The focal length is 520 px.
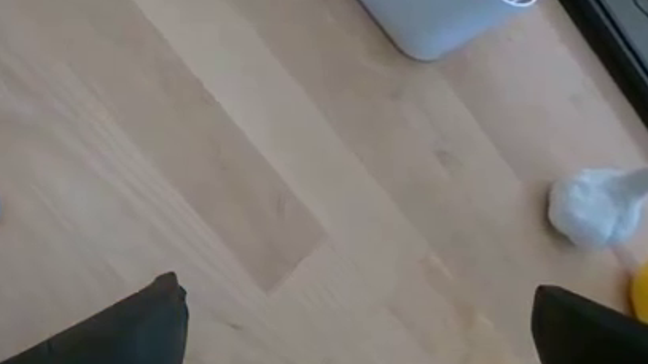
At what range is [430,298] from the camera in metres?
0.301

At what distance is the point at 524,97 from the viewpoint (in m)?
0.385

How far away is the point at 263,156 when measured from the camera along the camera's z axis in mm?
276

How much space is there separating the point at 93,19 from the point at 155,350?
217mm

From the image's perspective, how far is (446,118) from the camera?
0.344 meters

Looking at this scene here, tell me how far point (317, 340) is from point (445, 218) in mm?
114

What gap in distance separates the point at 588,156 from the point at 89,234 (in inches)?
14.04

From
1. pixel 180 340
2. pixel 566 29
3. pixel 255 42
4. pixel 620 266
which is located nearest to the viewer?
pixel 180 340

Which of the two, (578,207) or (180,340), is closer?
(180,340)

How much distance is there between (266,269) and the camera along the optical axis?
0.853 ft

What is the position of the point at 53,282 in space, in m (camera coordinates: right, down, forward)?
(-0.115, 0.043, 0.216)

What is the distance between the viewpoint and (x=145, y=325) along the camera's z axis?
3.20 inches

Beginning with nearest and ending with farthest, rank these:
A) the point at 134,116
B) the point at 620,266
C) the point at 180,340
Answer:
the point at 180,340
the point at 134,116
the point at 620,266

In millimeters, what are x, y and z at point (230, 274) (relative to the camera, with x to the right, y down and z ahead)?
(-46, 45, 251)

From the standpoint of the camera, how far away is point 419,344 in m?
0.289

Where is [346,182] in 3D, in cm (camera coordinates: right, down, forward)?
(1.3, 0.0, 29.5)

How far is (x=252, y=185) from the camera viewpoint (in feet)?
0.882

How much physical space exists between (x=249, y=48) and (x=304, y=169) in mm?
74

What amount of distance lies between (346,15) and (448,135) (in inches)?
3.95

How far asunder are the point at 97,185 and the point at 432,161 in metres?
0.196

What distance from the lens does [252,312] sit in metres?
0.251
